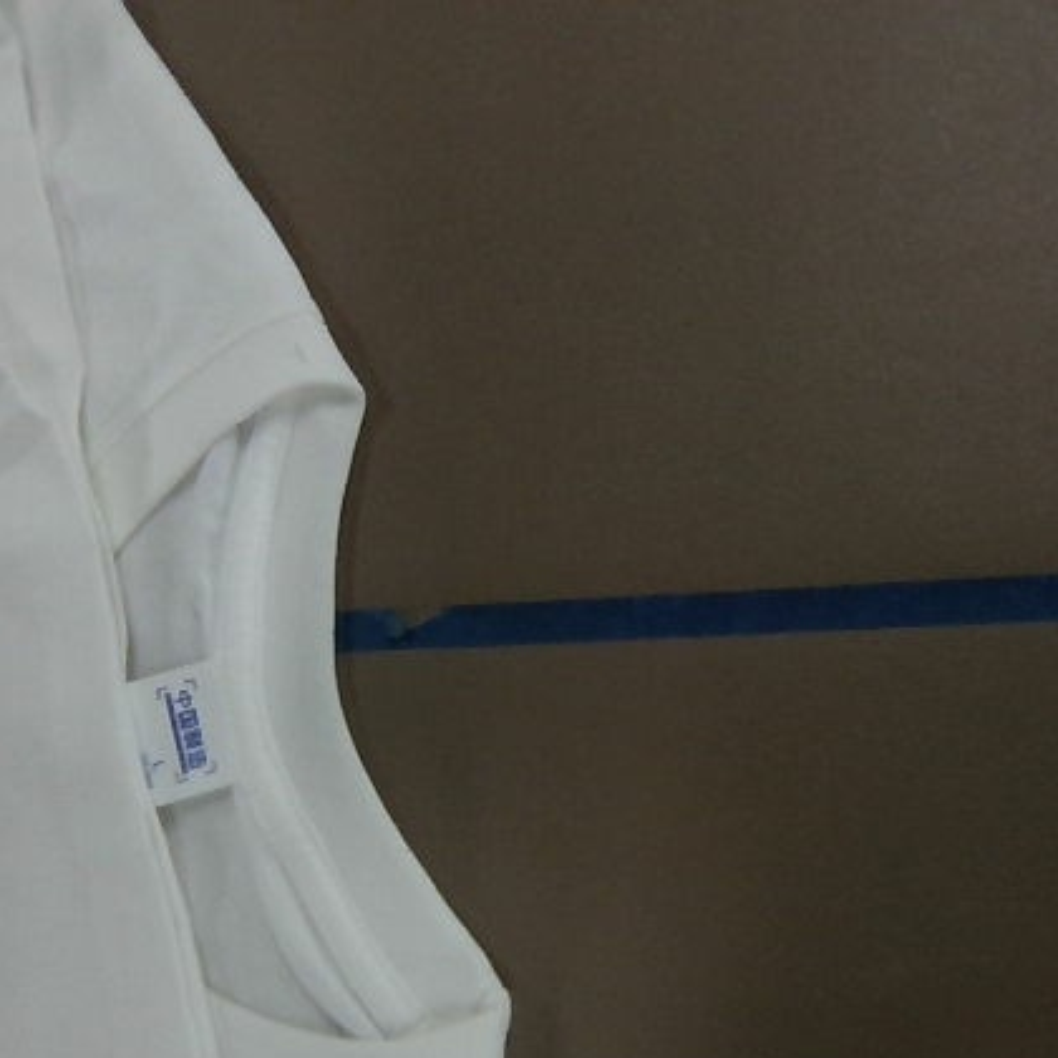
Estimate the small blue-printed neck label's real width, not how big it looks in the image. Tell me briefly.
=> About 0.021 m across.
Let me know the length of the small blue-printed neck label. Tell me briefly.
=> Roughly 0.031 m at its longest.
Give me the depth of the T-shirt. Tell me briefly.
=> 0.264 m.
